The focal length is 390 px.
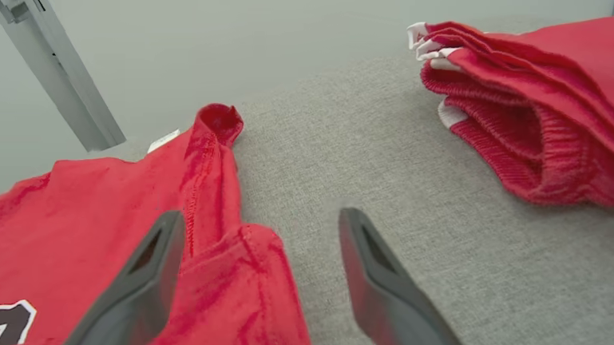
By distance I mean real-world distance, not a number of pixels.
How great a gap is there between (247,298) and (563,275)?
122mm

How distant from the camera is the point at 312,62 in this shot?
2.231ft

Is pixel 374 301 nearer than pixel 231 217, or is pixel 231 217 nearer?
pixel 374 301

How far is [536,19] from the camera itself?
1.290 ft

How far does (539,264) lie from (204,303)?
0.136m

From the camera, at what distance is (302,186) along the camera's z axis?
0.766 ft

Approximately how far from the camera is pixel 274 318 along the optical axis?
0.138m

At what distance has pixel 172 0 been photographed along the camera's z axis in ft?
1.841

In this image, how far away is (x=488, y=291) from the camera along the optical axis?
163 millimetres

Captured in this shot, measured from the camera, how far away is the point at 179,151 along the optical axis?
263 mm

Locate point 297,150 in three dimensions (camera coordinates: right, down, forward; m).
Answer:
(-0.007, -0.015, 0.267)

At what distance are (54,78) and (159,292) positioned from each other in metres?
0.636

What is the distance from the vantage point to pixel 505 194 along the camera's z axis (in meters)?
0.202

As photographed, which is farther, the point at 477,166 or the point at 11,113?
the point at 11,113

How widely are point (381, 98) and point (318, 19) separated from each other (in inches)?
15.51

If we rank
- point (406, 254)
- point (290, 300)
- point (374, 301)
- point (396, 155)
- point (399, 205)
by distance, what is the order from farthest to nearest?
point (396, 155), point (399, 205), point (406, 254), point (290, 300), point (374, 301)

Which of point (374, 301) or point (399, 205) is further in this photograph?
point (399, 205)

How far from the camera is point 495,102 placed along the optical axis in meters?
0.222

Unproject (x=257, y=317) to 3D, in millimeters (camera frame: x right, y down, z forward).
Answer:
(-18, 54, 142)

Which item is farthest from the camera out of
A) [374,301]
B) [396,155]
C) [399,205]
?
[396,155]

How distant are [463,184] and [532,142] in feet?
0.117

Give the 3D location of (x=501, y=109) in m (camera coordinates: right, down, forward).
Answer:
(0.098, -0.032, 0.220)

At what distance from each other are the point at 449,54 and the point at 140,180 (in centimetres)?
19.6
